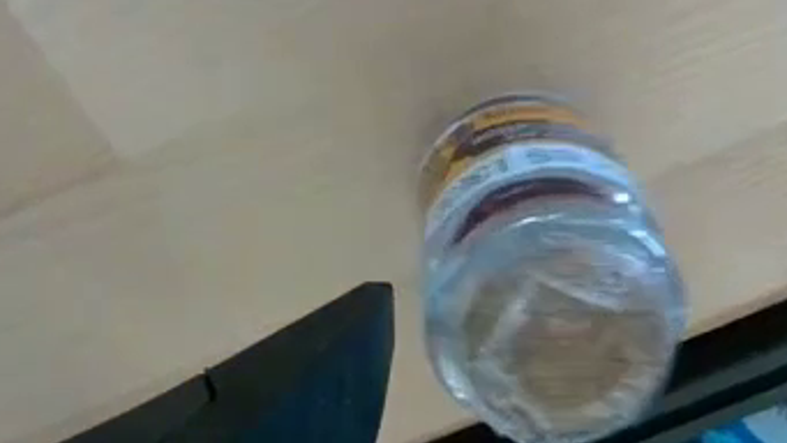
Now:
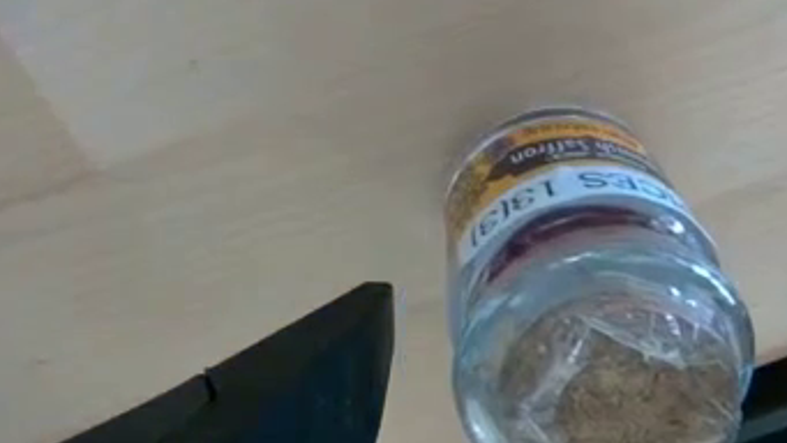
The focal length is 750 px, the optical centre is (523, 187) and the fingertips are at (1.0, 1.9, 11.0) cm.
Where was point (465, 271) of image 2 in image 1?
[431, 240]
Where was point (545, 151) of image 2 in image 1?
[501, 133]
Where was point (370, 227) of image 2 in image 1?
[357, 208]
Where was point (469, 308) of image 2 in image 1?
[436, 270]
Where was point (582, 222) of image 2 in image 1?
[531, 192]
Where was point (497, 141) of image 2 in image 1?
[461, 127]
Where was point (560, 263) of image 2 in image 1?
[512, 228]
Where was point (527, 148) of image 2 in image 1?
[485, 132]
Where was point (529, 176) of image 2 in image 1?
[485, 156]
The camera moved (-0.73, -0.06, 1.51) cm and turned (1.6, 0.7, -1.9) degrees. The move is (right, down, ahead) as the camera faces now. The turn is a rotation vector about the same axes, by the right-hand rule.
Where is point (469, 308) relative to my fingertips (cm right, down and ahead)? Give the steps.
Match in image 1: (436, 270)
Lens distortion: small
Without the rotation = (436, 270) rotated by (-1.6, -0.7, 1.9) degrees = (423, 288)
Shift in x = 423 - 469 = -46 px
Pixels from centre = 423 - 523 = -100 px
Depth = (focal length * move right - pixels from centre * move ahead) / shift = (750 * (-0.73) - (-100) * 1.51) / (-46) = (-547.5 - (-151)) / (-46) = -396.5 / (-46) = 8.6 cm
Right of the camera = (x - centre x) * depth / focal length = (469 - 523) * 8.6 / 750 = -0.6 cm
Down from the camera = (y - centre y) * depth / focal length = (308 - 187) * 8.6 / 750 = 1.4 cm
From the fingertips = (right, down, depth) - fingertips = (-0.6, 1.4, 8.6) - (1.0, 1.9, 11.0) = (-1.6, -0.5, -2.4) cm
Would closing now pinch that exact spot? maybe
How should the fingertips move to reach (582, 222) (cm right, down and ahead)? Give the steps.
Match in image 1: (531, 192)
Lens distortion: small
Without the rotation = (531, 192) rotated by (-1.6, -0.7, 1.9) degrees = (521, 213)
Shift in x = 521 - 582 = -61 px
Pixels from centre = 521 - 523 = -2 px
Depth = (focal length * move right - pixels from centre * move ahead) / shift = (750 * (-0.73) - (-2) * 1.51) / (-61) = (-547.5 - (-3.02)) / (-61) = -544.48 / (-61) = 8.9 cm
Right of the camera = (x - centre x) * depth / focal length = (582 - 523) * 8.9 / 750 = 0.7 cm
Down from the camera = (y - centre y) * depth / focal length = (222 - 187) * 8.9 / 750 = 0.4 cm
From the fingertips = (right, down, depth) - fingertips = (0.7, 0.4, 8.9) - (1.0, 1.9, 11.0) = (-0.3, -1.5, -2.1) cm
Would closing now pinch that exact spot? no
